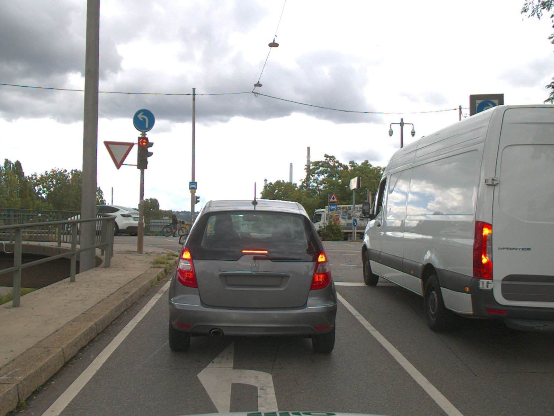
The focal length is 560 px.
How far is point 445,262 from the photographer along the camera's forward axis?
692cm

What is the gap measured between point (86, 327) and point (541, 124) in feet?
16.8

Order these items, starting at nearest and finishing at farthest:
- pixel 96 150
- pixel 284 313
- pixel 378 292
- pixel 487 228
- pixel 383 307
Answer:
1. pixel 284 313
2. pixel 487 228
3. pixel 383 307
4. pixel 378 292
5. pixel 96 150

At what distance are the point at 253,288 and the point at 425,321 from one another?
11.0ft

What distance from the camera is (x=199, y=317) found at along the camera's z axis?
5.35 metres

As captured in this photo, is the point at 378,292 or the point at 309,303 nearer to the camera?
the point at 309,303

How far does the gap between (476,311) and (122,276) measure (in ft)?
21.7

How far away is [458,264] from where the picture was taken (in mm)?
6546

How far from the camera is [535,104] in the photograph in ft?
18.6

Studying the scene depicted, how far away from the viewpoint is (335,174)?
73.1 metres

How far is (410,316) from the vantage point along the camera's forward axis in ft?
26.6

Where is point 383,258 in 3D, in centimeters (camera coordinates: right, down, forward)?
(193, 87, 1023)

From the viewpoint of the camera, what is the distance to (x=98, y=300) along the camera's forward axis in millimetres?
7573

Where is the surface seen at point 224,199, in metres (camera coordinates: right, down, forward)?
(-0.57, -0.09, 6.04)

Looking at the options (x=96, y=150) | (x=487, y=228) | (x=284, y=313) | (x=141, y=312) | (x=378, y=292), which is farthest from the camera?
(x=96, y=150)

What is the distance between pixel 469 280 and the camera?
245 inches

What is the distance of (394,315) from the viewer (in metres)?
8.12

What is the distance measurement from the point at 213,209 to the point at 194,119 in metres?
42.0

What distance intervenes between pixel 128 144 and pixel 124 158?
0.38 m

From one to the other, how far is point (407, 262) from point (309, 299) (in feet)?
11.7

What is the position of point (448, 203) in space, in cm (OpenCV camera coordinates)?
(214, -5, 701)

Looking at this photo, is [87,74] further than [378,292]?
Yes

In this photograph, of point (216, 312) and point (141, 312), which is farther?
point (141, 312)
